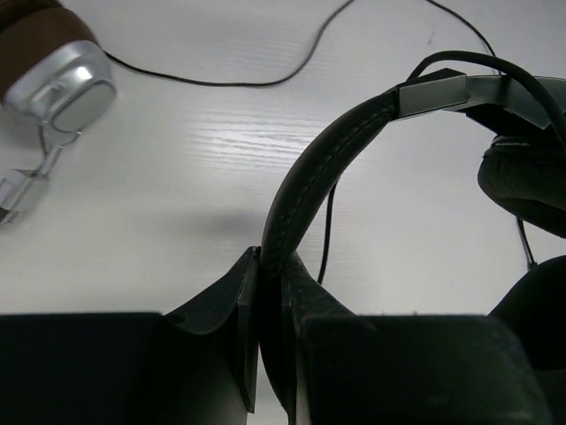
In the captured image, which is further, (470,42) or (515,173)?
(470,42)

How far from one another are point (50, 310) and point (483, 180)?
29.7 centimetres

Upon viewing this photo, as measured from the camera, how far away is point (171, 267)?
28.7 cm

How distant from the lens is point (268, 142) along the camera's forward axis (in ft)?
1.03

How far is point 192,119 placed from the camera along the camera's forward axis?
29.1 centimetres

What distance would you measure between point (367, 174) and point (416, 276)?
122 millimetres

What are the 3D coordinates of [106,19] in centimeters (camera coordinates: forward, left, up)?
(26.9, 14.1, 15.5)

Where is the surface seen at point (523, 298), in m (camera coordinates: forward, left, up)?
(0.159, -0.110, -0.038)

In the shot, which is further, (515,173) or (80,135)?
(80,135)

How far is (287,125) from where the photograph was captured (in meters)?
0.32

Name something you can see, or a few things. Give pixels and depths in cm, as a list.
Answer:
- silver earcup (62,84): 20.4 cm
- padded earcup (531,189): 12.3 cm

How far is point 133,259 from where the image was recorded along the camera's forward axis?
0.28 meters

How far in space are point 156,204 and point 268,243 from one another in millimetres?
195

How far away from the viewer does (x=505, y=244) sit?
40.8 cm

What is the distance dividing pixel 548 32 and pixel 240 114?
41.5 cm

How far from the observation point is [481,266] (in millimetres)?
396

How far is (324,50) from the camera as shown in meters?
0.33
